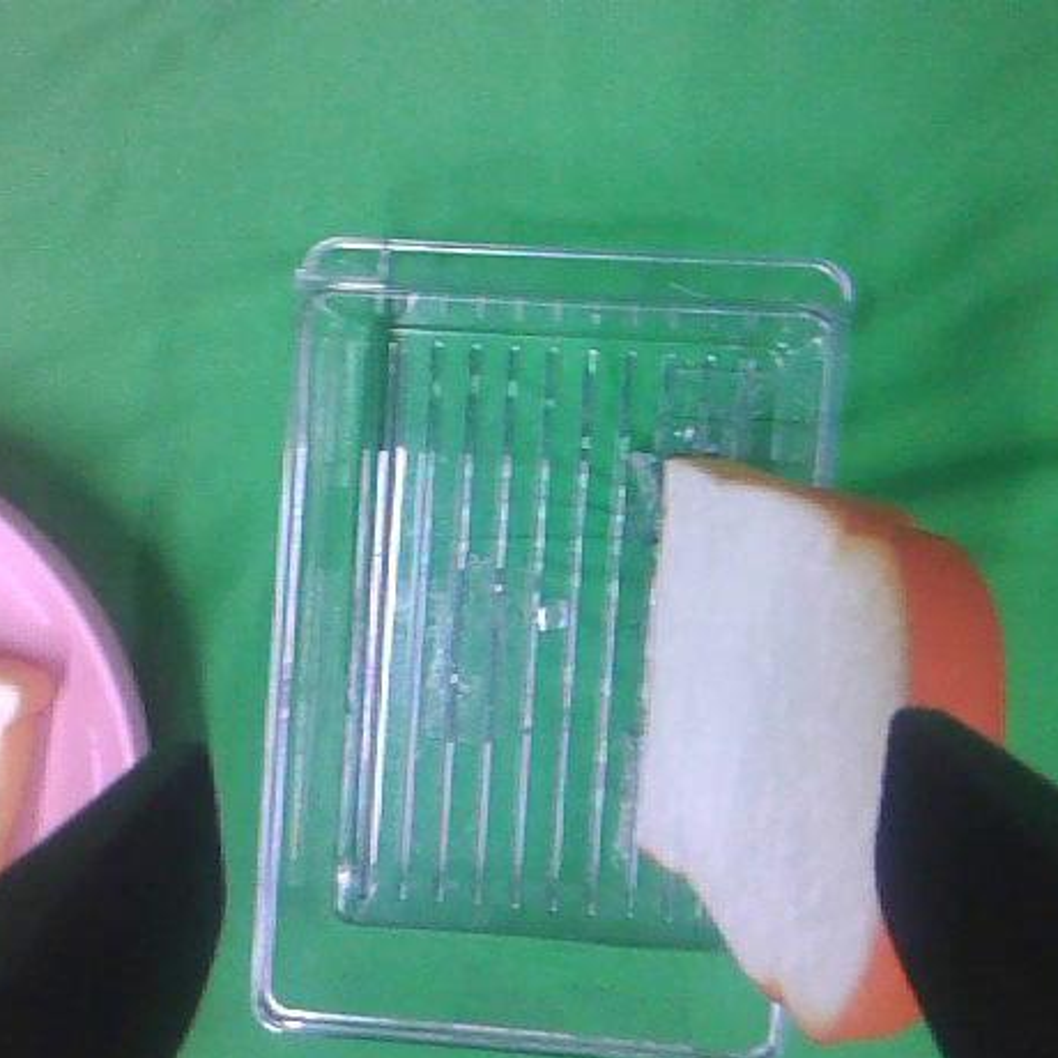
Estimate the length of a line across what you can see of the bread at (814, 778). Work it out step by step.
True size: about 9.9 cm
Opposite edges: (789, 1011), (845, 497)
Size in the image = sqrt((845 - 789)^2 + (1011 - 497)^2) = 517 px
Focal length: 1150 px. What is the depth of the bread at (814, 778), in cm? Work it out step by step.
Distance from the camera = focal length * true size / size in the image = 1150 * 9.9 / 517 = 22.0 cm
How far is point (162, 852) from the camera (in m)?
0.103
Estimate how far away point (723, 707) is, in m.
0.262
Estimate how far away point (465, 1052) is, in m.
0.338
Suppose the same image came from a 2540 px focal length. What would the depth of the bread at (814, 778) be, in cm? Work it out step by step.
Distance from the camera = focal length * true size / size in the image = 2540 * 9.9 / 517 = 48.6 cm
